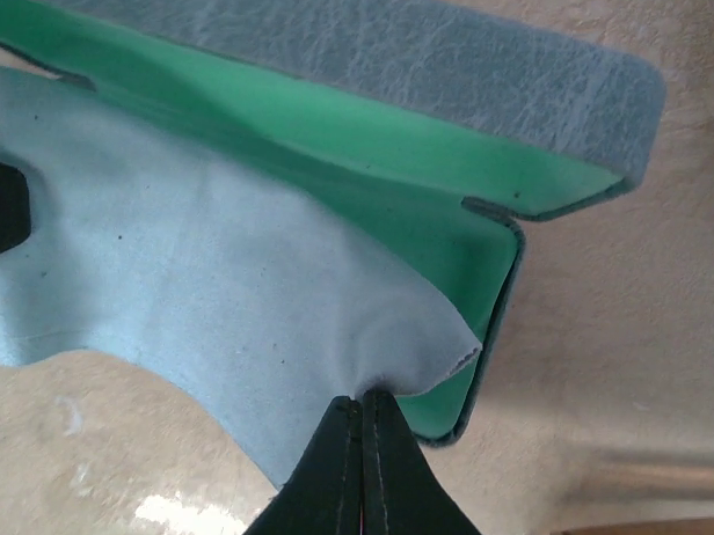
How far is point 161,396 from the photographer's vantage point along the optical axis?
6.02 inches

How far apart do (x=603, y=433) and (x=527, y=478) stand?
2.6 cm

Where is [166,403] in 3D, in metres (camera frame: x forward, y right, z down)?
(0.153, -0.064, 0.046)

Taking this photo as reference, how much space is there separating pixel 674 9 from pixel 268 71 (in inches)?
5.49

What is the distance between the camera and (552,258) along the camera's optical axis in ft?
0.452

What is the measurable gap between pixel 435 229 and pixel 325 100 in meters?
0.066

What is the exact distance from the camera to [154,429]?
153 mm

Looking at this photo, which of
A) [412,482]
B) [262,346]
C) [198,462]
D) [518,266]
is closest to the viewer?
[412,482]

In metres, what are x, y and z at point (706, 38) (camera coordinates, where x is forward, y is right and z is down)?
(0.135, 0.106, -0.069)

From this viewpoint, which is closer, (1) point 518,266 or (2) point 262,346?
(2) point 262,346

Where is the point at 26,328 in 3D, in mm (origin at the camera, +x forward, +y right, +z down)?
(105, -77, 14)

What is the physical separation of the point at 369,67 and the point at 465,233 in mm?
74

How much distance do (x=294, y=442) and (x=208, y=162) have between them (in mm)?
66

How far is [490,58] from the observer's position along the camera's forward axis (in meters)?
0.062

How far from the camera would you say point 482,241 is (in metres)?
0.128

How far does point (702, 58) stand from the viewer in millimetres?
135

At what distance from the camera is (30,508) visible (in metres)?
0.157

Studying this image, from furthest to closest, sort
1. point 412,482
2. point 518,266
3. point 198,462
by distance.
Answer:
point 198,462 > point 518,266 > point 412,482

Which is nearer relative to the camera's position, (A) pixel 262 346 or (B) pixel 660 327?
(A) pixel 262 346

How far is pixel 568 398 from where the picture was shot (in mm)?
135

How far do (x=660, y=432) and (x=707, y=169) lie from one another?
7.9 cm

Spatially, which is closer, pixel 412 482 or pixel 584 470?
pixel 412 482

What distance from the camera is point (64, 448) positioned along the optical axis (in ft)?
0.514
